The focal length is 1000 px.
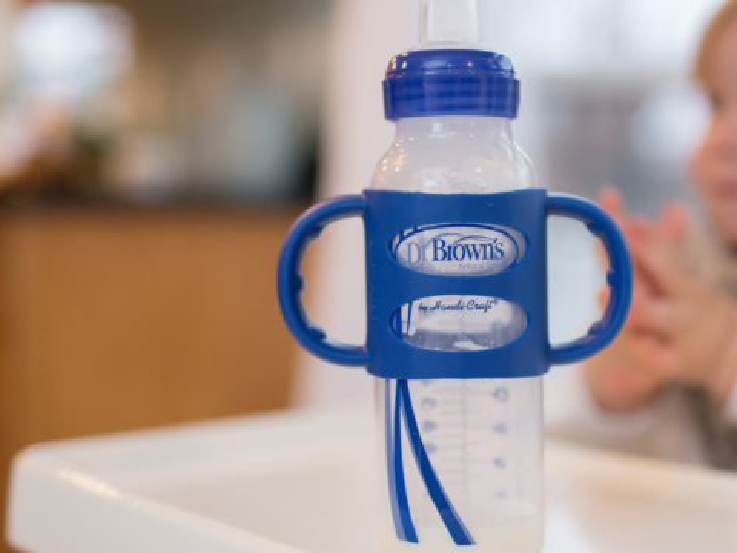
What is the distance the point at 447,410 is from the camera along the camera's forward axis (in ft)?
1.31

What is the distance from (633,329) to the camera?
0.64 meters

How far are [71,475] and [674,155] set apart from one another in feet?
5.01

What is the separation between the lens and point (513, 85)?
40cm

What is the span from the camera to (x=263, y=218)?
7.05 feet

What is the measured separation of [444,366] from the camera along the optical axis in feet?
1.26

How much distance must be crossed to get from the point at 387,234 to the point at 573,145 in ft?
5.51

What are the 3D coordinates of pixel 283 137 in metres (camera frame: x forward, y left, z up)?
(2.38, 0.20, 0.33)

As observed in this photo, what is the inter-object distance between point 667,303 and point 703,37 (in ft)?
1.06

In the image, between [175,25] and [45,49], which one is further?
[45,49]

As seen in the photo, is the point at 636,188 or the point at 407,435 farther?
the point at 636,188

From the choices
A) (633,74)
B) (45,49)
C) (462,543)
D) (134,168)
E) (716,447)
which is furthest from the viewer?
(45,49)

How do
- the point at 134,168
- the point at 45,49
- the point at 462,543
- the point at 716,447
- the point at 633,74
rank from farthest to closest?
the point at 45,49 > the point at 134,168 > the point at 633,74 > the point at 716,447 > the point at 462,543

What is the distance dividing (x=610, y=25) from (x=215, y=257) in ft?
3.03

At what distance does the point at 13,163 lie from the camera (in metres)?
3.24

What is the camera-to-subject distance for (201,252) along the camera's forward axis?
211 cm

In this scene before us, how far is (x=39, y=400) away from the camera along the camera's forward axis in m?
1.96

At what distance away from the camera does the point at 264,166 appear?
240 cm

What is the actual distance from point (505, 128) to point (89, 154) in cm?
246

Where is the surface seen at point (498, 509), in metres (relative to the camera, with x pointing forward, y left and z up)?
(0.40, -0.05, -0.09)

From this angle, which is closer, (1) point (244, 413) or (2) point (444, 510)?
(2) point (444, 510)

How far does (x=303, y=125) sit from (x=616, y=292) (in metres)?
2.03

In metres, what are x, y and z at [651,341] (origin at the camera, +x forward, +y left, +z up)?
(0.63, -0.18, -0.04)
